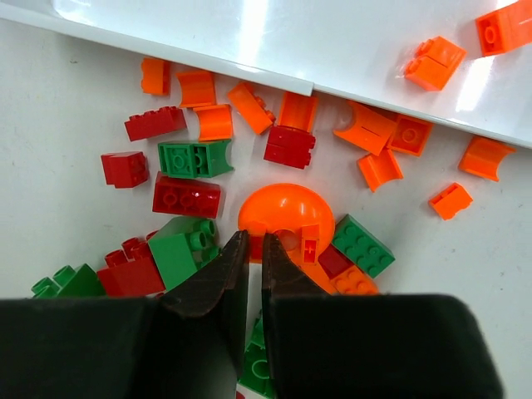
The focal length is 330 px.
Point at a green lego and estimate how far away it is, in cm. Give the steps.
Position in the image: (184, 160)
Opposite edges: (195, 142), (196, 177)
Span in the image = sqrt((196 - 195)^2 + (177 - 142)^2) = 35 px
True span: about 1.6 cm
Depth = focal length * true span / span in the image = 330 * 1.6 / 35 = 15.1 cm
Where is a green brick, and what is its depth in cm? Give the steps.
Position in the image: (353, 240)
Opposite edges: (350, 260), (372, 235)
Span in the image = sqrt((372 - 350)^2 + (260 - 235)^2) = 33 px
True span: about 1.7 cm
Depth = focal length * true span / span in the image = 330 * 1.7 / 33 = 17.0 cm
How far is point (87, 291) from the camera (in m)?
0.165
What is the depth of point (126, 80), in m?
0.160
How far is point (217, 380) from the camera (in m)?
0.070
